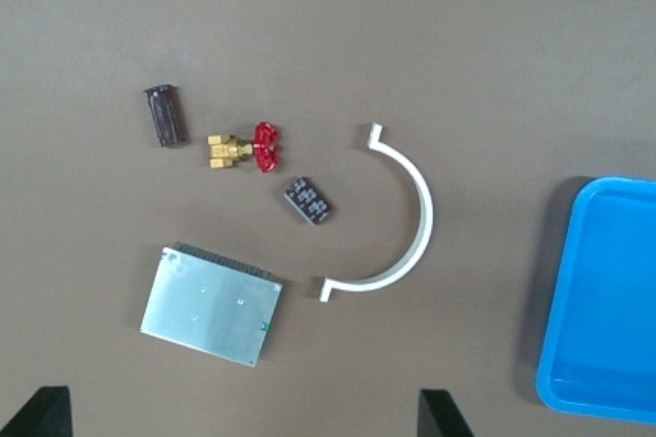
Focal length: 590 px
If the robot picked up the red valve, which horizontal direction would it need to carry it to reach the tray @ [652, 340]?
right

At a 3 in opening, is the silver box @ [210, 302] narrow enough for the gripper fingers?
no

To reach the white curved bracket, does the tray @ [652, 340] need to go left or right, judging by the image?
left

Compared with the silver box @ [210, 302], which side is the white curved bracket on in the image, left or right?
right

